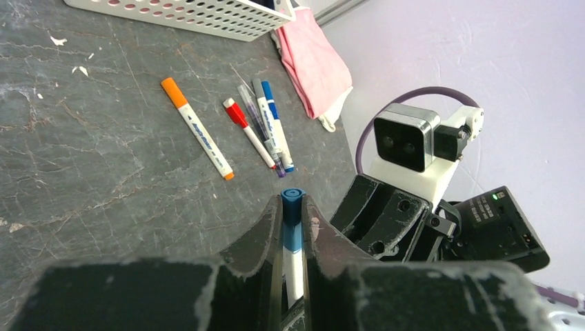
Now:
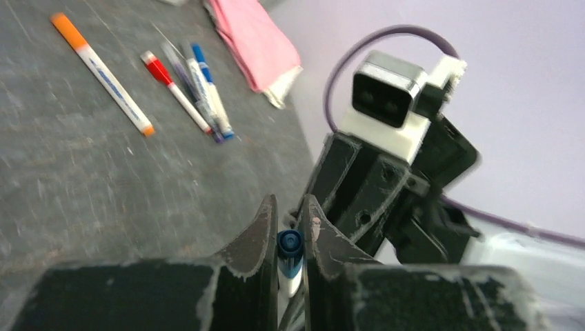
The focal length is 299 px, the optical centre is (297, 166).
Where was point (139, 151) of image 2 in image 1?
[221, 195]
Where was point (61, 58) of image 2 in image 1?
[167, 117]
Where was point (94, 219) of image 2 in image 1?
hidden
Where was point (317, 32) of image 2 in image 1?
[370, 48]
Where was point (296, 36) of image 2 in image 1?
[348, 50]
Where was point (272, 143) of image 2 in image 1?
[323, 169]
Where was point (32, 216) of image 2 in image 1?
hidden
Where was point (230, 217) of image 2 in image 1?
hidden
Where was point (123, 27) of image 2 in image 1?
[210, 76]
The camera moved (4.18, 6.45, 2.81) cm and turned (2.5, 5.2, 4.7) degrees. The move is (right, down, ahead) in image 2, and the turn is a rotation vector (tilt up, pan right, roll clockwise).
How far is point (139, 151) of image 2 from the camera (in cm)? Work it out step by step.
In image 1: (221, 195)
Lens distortion: small
With the camera's turn undone = (221, 195) rotated by (-2.5, -5.2, -4.7) degrees = (194, 217)
Disparity in y = 217 − 151 = 66 px
Pixels from centre = 217 − 166 = 51 px
Depth = (focal length × move down − pixels from centre × move ahead) ÷ disparity = (299 × 6.45 − 51 × 2.81) ÷ 66 = (1928.55 − 143.31) ÷ 66 = 1785.24 ÷ 66 = 27.0 cm
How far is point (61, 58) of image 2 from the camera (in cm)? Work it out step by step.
In image 1: (167, 117)
Lens distortion: small
With the camera's turn undone = (167, 117) rotated by (-2.5, -5.2, -4.7) degrees = (131, 141)
Disparity in y = 141 − 58 = 83 px
Pixels from centre = 141 − 166 = -25 px
Depth = (focal length × move down − pixels from centre × move ahead) ÷ disparity = (299 × 6.45 − (-25) × 2.81) ÷ 83 = (1928.55 − (-70.25)) ÷ 83 = 1998.8 ÷ 83 = 24.1 cm
